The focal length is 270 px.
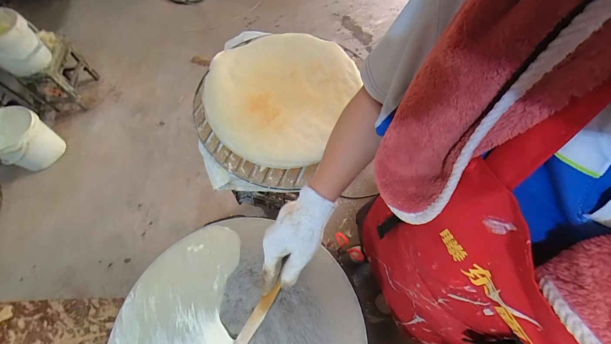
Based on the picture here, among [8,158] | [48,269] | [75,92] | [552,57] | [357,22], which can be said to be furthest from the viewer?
[357,22]

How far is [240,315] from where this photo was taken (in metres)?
0.413

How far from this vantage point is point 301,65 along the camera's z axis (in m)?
0.680

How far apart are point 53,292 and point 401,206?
5.502ft

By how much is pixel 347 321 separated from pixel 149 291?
32.1cm

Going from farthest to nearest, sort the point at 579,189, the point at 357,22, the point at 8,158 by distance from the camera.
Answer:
the point at 357,22, the point at 8,158, the point at 579,189

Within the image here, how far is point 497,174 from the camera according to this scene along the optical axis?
0.210m

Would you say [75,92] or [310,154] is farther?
[75,92]

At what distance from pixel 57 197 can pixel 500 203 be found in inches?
72.42

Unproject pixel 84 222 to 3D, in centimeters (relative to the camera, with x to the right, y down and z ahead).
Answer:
(-114.6, 26.3, 139.0)

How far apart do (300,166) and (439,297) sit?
33.9 cm

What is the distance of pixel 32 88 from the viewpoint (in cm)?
158.1

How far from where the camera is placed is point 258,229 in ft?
1.579

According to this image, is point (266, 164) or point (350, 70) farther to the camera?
point (350, 70)

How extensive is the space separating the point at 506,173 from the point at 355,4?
97.55 inches

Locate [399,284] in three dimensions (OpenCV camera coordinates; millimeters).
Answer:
(203, 242, 580)

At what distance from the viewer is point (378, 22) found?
219.4cm

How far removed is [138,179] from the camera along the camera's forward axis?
1.623 meters

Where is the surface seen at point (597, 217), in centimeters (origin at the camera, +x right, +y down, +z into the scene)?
(18.4, 2.9, 16.9)

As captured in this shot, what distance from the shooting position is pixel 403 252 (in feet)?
1.629

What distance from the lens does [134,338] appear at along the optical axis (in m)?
0.404

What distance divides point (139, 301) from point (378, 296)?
107.6 cm
